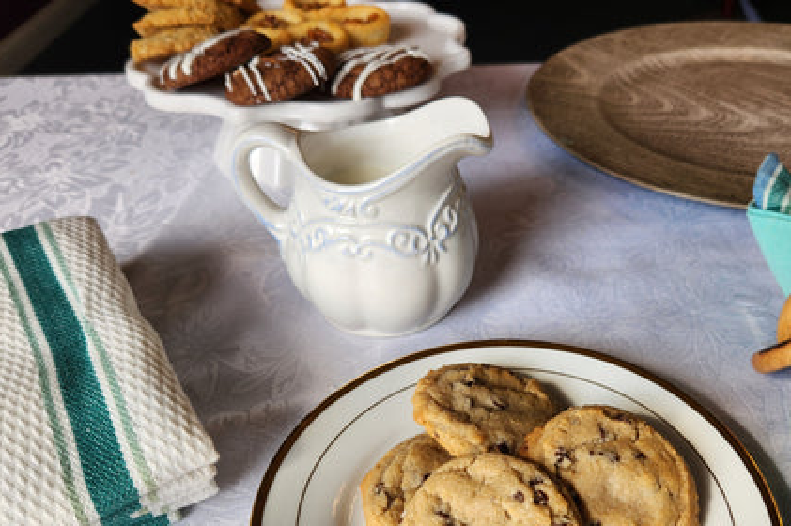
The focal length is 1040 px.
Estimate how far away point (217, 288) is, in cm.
55.3
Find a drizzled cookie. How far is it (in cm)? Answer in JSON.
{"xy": [211, 59], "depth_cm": 55.6}
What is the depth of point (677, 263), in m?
0.57
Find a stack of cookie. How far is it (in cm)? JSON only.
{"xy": [519, 511], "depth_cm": 39.4}
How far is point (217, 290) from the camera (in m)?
0.55
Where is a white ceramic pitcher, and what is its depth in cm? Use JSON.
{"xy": [374, 213], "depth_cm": 46.6}
